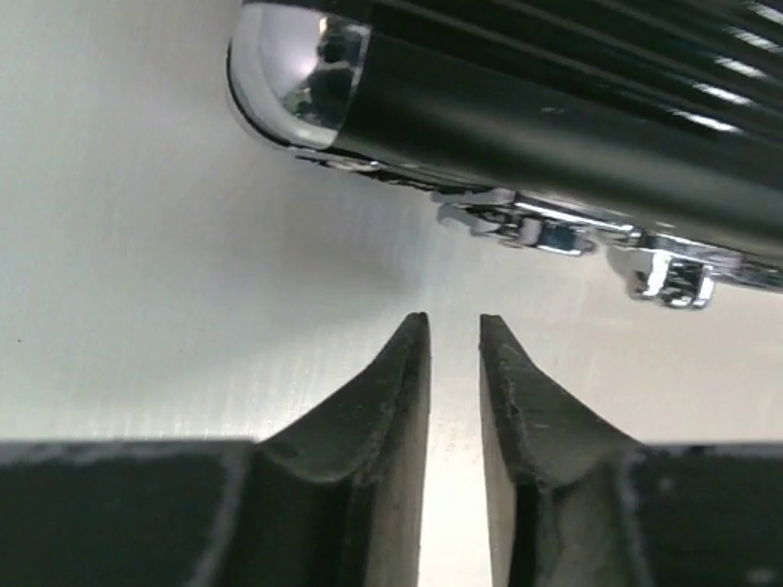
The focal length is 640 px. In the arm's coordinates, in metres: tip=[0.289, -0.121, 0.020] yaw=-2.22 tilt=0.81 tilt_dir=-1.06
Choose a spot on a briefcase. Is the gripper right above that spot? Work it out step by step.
Briefcase: at (744, 85)
Going straight down, the gripper lands at: (430, 312)
Gap right in the image ≈ 0.033 m
Gap up in the image ≈ 0.051 m
Image right, in the arm's axes = (cos(yaw), sin(yaw)) = (cos(-2.22), sin(-2.22)) = (-0.605, -0.797)
Image up, in the arm's axes = (-sin(yaw), cos(yaw)) = (0.797, -0.605)
Move = gap right * image right + gap up * image up = 0.033 * (-0.605, -0.797) + 0.051 * (0.797, -0.605) = (0.021, -0.057) m
New position = tip + move = (0.289, -0.121) + (0.021, -0.057) = (0.310, -0.178) m
Distance to move = sqrt(0.021^2 + (-0.057)^2) = 0.061 m
Lined up (within 0.02 m)? 0.061 >= 0.02, so no
